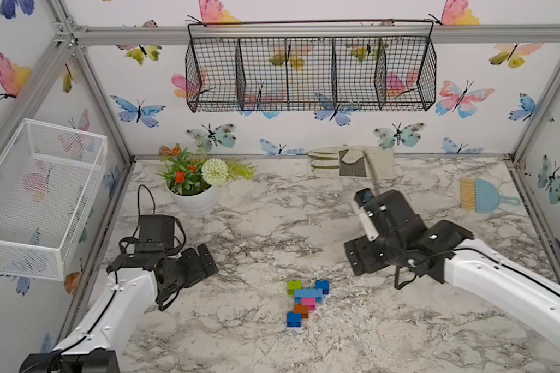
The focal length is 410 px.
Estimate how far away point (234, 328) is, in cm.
90.6
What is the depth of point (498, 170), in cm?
121.3
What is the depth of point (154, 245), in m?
0.692
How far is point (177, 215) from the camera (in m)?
1.098
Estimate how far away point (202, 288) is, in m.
0.964
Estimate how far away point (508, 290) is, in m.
0.505
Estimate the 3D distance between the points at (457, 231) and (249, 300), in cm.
53.3
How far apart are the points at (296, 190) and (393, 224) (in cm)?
54.6
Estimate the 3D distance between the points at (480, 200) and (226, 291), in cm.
71.8
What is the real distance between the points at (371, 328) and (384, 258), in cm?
27.0
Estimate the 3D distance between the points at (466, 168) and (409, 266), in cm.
69.3
